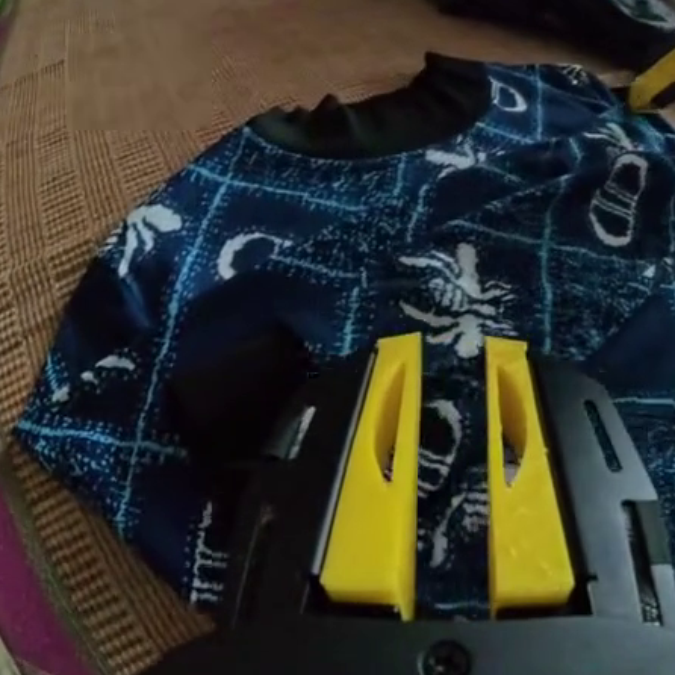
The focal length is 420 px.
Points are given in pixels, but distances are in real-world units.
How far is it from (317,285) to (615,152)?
290mm

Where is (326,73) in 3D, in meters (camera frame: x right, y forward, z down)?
(-0.026, 0.400, -0.269)

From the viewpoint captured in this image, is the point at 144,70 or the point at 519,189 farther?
the point at 144,70

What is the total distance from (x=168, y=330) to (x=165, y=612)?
0.156 metres

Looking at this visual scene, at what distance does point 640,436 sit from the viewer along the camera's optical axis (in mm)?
223

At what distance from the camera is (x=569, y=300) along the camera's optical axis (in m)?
0.266

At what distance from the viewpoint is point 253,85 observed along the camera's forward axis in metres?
0.387

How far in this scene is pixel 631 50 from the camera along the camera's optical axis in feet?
1.470

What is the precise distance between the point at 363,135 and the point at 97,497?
310mm

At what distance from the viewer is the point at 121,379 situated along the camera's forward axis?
0.786ft

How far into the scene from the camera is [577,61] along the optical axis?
0.459 metres

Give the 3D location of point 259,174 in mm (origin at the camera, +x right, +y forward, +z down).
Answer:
(-63, 315, -121)

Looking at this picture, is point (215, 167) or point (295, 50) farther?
point (295, 50)

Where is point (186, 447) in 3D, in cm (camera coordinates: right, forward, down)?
(-8.4, 22.7, 5.8)

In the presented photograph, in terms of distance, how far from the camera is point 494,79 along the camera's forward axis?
1.277 feet

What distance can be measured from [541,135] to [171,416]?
1.282ft

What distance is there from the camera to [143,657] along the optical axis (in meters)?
0.186

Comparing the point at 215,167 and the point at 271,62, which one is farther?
the point at 271,62

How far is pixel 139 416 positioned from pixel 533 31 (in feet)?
2.218

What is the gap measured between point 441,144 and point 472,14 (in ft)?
1.128

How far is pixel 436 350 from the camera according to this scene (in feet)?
0.809
